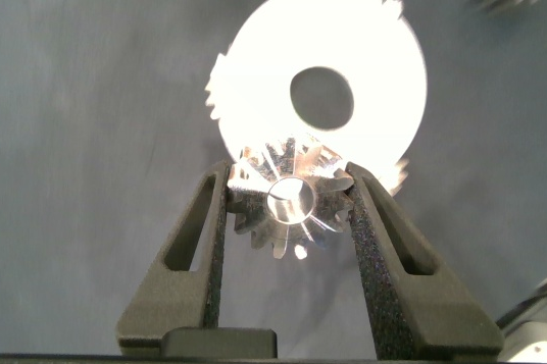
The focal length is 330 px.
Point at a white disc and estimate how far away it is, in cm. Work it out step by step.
Position in the image: (350, 36)
Edge pixels: (215, 67), (426, 93)
Apparent size = √((426 − 215)² + (93 − 67)²) = 213 px
True size ≈ 14.8 cm
Depth = focal length × true size ÷ apparent size = 330 × 14.8 ÷ 213 = 22.9 cm
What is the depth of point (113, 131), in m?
0.224
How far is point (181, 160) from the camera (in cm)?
23.1
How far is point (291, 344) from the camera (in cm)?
25.8
